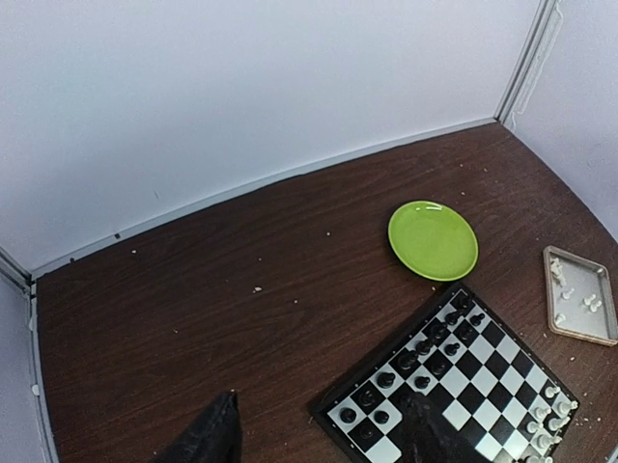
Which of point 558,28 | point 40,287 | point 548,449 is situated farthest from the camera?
point 558,28

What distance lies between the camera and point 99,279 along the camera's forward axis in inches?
16.79

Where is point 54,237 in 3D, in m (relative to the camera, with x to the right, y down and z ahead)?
(-0.440, -0.006, 0.423)

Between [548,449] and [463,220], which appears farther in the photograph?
[463,220]

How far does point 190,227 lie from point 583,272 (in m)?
0.718

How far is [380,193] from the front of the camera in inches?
21.84

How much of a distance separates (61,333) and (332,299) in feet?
1.355

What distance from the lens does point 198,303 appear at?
419 millimetres

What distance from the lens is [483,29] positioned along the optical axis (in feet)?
1.693

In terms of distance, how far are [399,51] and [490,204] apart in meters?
0.328

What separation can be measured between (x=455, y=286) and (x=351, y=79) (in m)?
0.369

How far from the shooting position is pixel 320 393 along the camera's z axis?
36.2cm

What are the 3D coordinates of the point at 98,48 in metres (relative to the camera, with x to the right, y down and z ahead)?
(-0.257, -0.226, 0.275)

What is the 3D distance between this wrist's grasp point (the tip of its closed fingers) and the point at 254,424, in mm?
300

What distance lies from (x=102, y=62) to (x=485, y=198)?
0.658 meters

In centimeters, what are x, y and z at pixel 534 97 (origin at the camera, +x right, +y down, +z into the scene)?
(57.4, -38.0, 67.2)

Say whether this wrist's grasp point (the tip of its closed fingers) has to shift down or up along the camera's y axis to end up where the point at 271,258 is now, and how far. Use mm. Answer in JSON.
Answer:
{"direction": "up", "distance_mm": 28}

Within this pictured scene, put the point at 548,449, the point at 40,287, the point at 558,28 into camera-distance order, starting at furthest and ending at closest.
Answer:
the point at 558,28, the point at 40,287, the point at 548,449

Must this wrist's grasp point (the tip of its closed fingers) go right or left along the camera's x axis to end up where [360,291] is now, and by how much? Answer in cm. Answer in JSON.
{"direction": "right", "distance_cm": 5.9}

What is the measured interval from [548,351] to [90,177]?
2.425ft

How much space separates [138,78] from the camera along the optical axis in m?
0.332

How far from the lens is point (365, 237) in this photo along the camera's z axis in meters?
0.497

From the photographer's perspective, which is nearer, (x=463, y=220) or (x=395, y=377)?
(x=395, y=377)

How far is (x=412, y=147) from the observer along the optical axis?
0.640 meters

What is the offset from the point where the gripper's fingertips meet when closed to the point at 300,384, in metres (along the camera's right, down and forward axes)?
(-0.021, 0.120, 0.274)

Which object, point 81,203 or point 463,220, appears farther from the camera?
point 463,220

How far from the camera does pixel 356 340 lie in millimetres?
404
